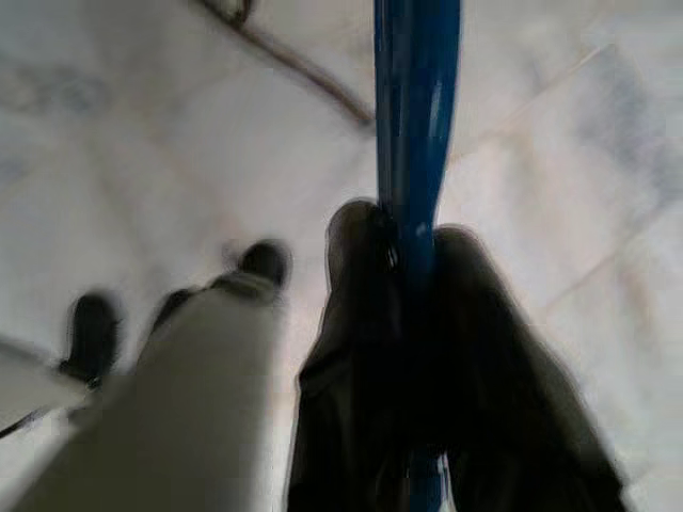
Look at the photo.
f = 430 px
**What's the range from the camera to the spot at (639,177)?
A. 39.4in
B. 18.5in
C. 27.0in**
C. 27.0in

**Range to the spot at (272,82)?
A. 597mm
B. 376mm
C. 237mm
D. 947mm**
A. 597mm

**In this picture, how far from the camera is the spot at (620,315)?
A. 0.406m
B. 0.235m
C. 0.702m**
C. 0.702m

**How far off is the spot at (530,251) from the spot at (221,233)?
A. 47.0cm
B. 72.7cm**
A. 47.0cm

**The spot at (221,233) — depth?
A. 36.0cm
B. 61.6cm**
B. 61.6cm

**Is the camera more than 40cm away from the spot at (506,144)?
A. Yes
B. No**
A. Yes

